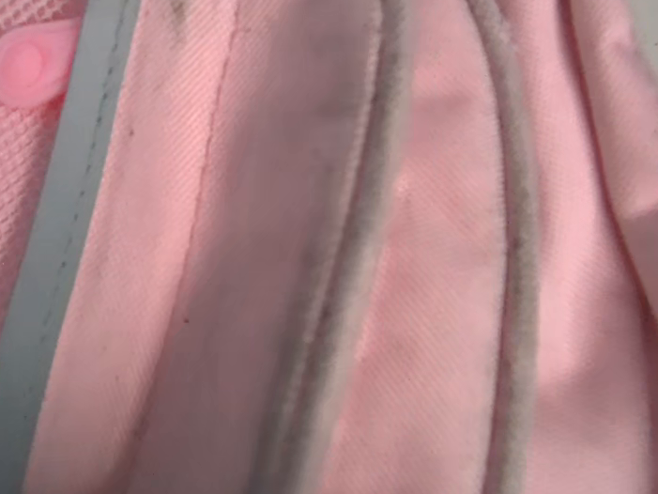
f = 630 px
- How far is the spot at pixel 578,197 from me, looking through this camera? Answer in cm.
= 16.1
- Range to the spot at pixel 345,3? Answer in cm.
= 10.3
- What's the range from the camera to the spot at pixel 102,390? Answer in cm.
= 8.8
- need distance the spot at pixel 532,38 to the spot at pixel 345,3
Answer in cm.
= 7.0
